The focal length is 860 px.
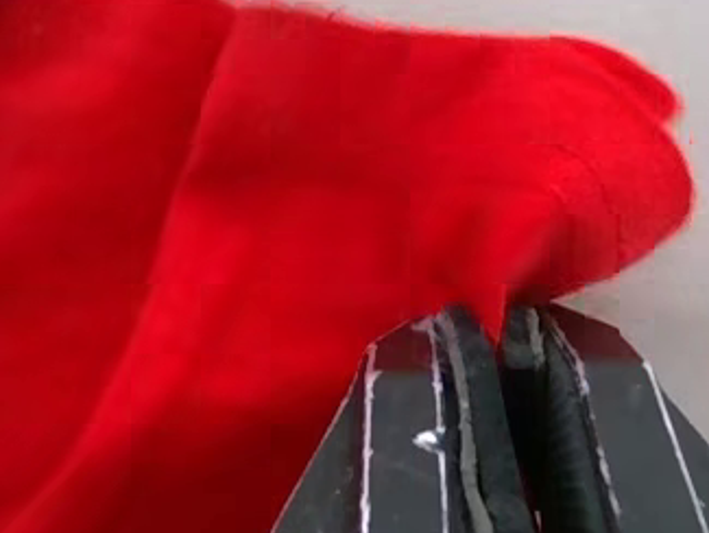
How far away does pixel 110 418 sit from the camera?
0.326 feet

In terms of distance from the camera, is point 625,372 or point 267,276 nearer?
point 625,372

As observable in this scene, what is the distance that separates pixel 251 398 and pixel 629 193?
0.169 ft

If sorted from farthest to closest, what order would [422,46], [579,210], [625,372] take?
[422,46], [579,210], [625,372]

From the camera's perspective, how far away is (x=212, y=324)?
10.6 centimetres

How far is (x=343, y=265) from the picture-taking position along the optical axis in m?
0.110

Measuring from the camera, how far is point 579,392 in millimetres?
72

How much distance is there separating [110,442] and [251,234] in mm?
32

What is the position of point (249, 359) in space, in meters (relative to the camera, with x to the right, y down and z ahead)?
(-0.012, 0.011, 0.102)

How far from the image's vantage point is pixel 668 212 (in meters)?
0.109

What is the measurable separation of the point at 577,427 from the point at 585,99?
58 millimetres

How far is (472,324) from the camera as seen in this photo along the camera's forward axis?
0.275 ft

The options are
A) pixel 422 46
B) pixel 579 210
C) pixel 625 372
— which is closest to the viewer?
pixel 625 372

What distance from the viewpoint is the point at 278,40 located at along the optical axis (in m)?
0.131

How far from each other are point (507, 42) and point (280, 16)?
37 millimetres

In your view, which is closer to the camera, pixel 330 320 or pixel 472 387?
pixel 472 387

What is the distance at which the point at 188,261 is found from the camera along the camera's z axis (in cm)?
11.2

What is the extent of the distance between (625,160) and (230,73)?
5.9 cm

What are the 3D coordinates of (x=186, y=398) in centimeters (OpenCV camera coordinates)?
(-1.9, 1.5, 9.8)

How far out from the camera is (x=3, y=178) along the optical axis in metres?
0.126

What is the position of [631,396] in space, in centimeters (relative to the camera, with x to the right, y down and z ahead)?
(2.3, 1.1, 7.0)
